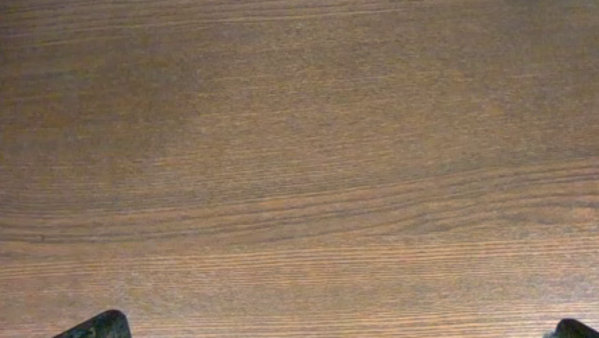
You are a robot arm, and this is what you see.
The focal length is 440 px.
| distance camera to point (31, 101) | 37.6 centimetres |
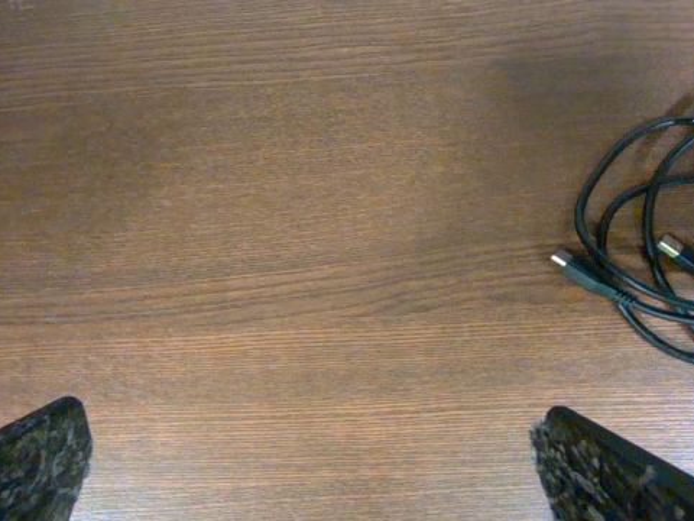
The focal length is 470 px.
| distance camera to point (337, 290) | 31.0 centimetres |
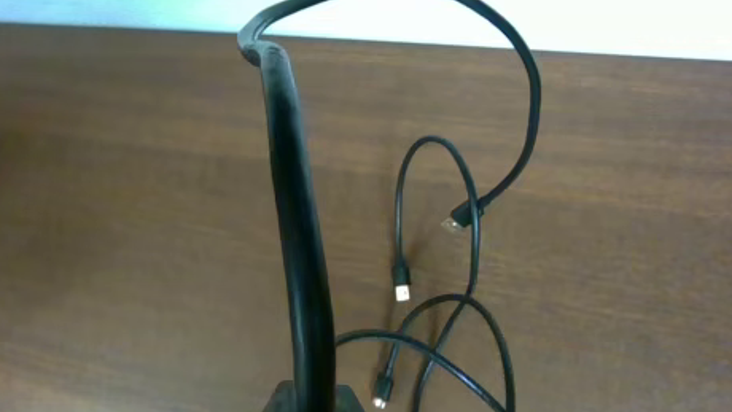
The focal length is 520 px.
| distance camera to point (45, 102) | 61.7 centimetres |
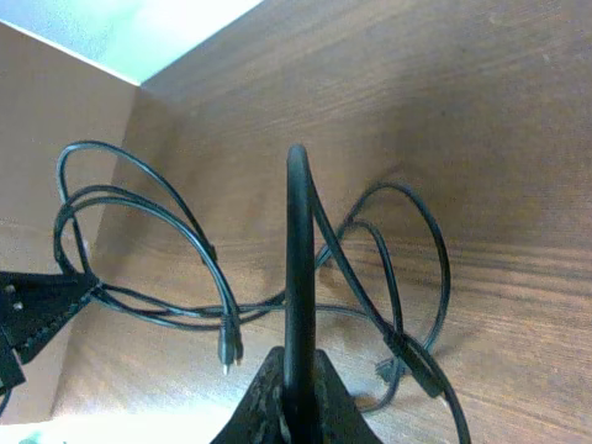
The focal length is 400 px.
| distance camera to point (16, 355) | 30.3 centimetres |
